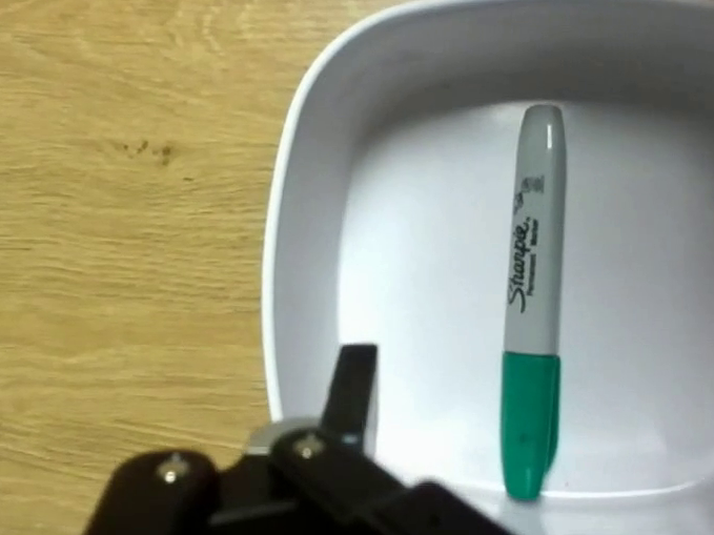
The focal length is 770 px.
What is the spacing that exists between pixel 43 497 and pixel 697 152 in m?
0.305

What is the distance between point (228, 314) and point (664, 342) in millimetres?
171

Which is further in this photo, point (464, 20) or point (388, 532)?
point (464, 20)

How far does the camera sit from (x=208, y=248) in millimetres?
319

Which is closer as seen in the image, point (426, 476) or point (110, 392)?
point (426, 476)

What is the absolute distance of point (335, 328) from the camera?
0.991ft

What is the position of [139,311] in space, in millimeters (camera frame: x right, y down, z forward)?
(-90, 19, 329)

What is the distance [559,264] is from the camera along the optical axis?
284 millimetres

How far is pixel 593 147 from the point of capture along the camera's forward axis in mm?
280

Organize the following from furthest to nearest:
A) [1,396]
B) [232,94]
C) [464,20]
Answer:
[1,396], [232,94], [464,20]

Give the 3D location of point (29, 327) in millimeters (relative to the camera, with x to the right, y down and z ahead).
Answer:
(-138, 26, 342)

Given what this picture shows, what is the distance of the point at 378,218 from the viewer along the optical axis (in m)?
0.300

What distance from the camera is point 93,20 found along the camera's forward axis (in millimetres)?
331

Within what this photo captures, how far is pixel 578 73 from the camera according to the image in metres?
0.269

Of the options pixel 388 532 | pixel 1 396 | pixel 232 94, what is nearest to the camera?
pixel 388 532

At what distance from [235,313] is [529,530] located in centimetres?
14.3

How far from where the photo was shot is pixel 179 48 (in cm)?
32.1

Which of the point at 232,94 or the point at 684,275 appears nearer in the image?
the point at 684,275

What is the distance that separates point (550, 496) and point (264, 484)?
0.199 meters

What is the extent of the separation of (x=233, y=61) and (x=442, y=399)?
0.157 m

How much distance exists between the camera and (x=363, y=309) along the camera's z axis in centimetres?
30.2

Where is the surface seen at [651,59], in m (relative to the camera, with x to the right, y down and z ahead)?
(0.097, -0.069, 0.251)

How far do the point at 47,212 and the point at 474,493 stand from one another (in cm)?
21.0
